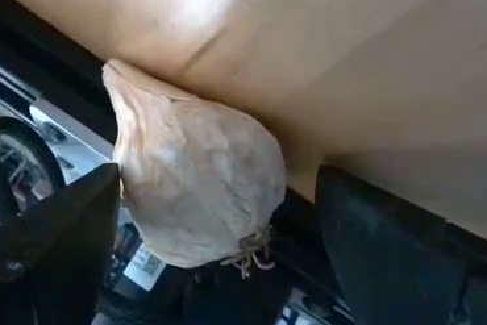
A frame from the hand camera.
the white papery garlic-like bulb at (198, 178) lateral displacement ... 0.6 centimeters to the left.
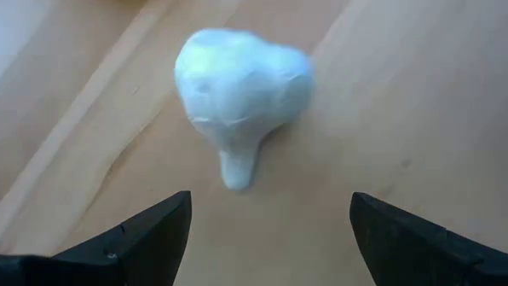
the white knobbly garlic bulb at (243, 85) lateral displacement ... 0.8 centimeters to the left.
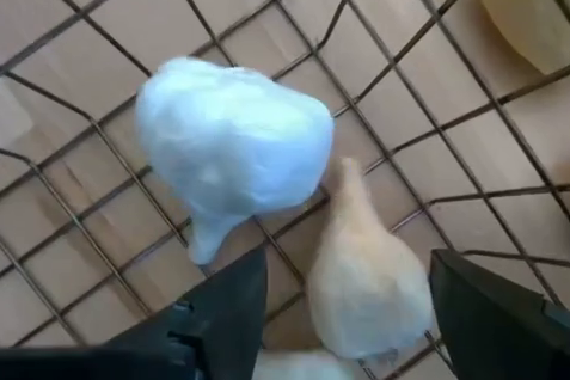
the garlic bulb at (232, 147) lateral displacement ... 3.2 centimeters to the left.
